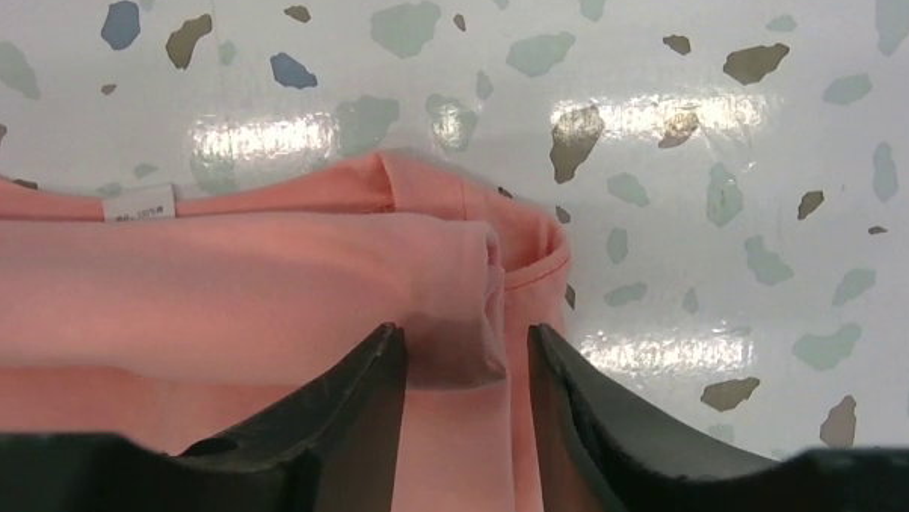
[request] A crop window starts centred on the image; to bring it closer to the cloth @ <157, 331>, should it slide left or right?
[reply] left
[request] To centre the cloth @ <157, 331> in a zoomed-in view, which direction should the image itself be dragged, left or right?
[reply] right
